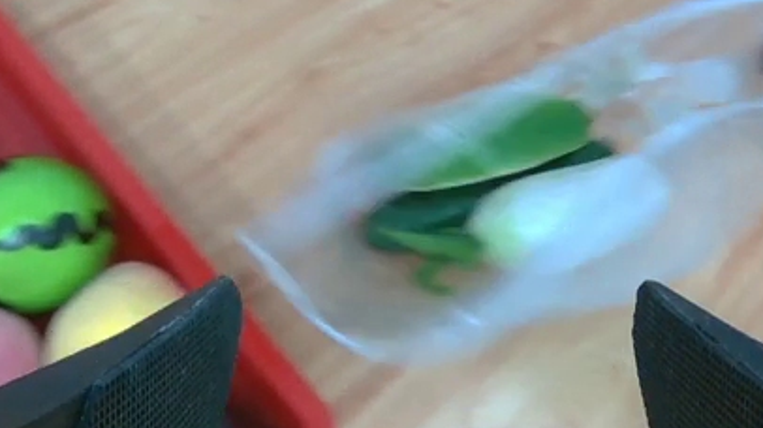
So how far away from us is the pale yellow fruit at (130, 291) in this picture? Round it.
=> 36 cm
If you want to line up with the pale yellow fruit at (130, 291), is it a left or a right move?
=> left
